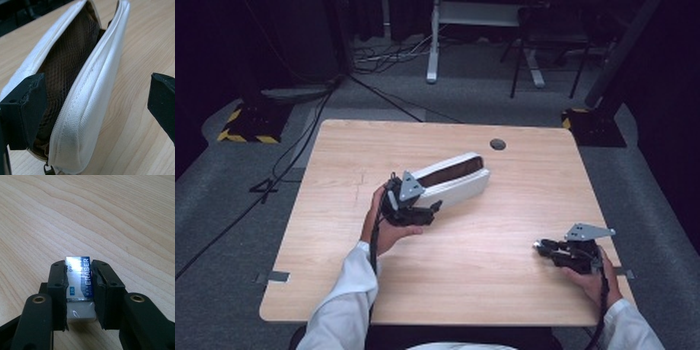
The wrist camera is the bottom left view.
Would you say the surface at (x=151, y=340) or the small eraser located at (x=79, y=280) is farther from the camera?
The small eraser located at (x=79, y=280)
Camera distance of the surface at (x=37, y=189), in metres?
0.168 metres
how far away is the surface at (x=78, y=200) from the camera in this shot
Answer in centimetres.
16.2 centimetres
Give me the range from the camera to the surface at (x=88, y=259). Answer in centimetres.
9.4 centimetres
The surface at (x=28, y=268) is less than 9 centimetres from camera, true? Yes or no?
No
